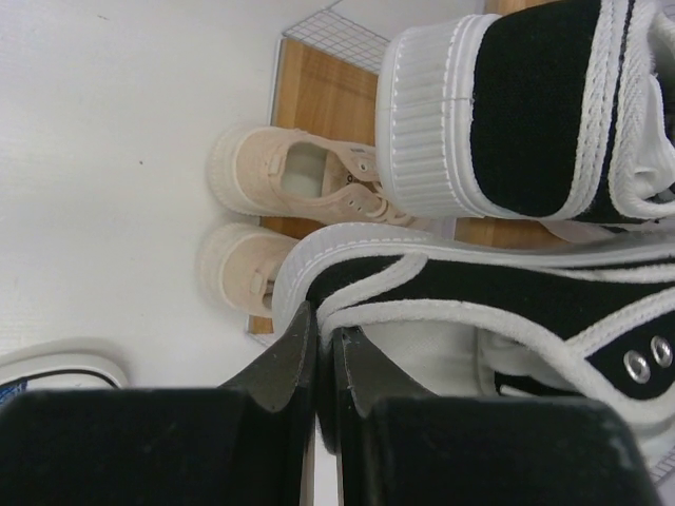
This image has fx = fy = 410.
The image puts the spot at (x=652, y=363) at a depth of 12.5 centimetres.
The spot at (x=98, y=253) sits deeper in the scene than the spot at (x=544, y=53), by 21.6 centimetres.
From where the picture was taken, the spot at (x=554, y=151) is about 12.2 centimetres away.
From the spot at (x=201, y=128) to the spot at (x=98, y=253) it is 13.9 centimetres.
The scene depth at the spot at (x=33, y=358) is 30.9 centimetres.
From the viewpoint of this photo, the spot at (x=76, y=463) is 3.1 centimetres away.
